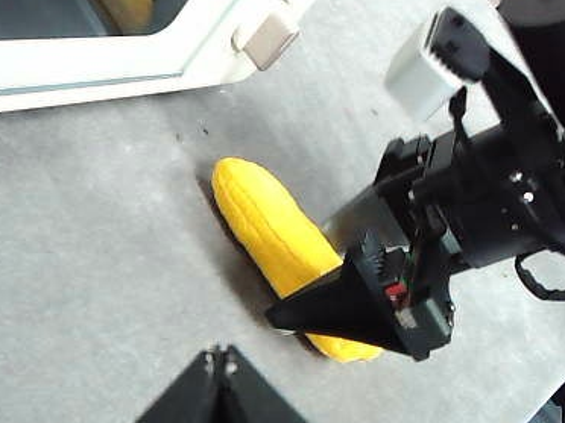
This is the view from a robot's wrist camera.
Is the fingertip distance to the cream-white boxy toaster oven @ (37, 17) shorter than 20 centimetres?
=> no
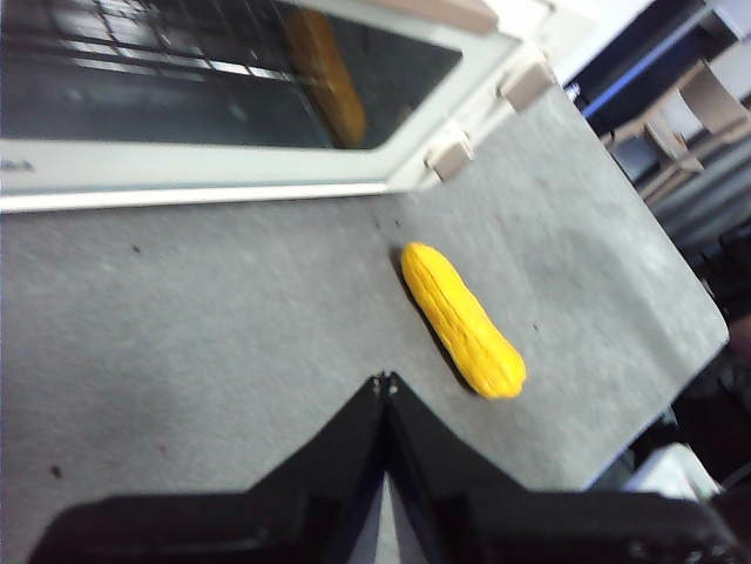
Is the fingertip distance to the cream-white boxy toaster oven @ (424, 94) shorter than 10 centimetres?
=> no
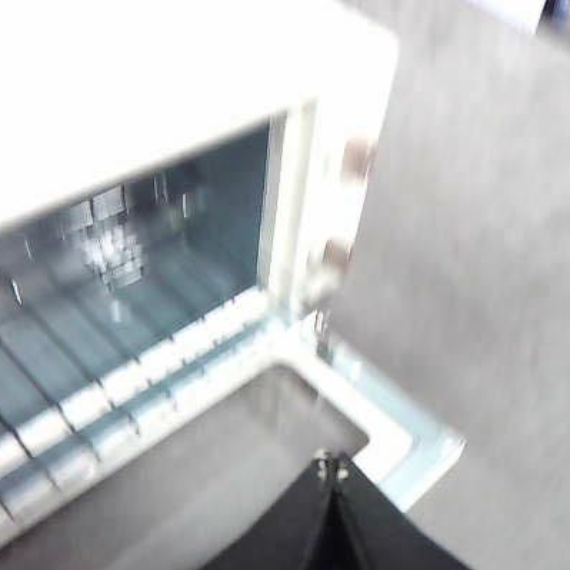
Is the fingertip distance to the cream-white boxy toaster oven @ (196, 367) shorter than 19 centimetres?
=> no
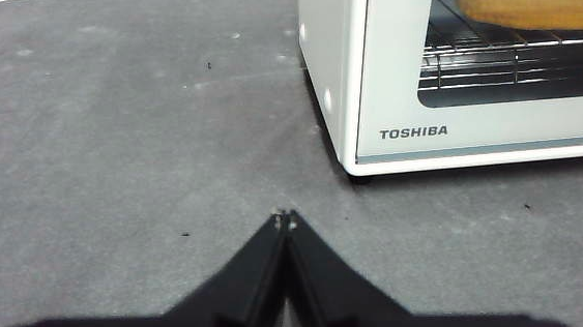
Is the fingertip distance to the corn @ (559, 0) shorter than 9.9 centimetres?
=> no
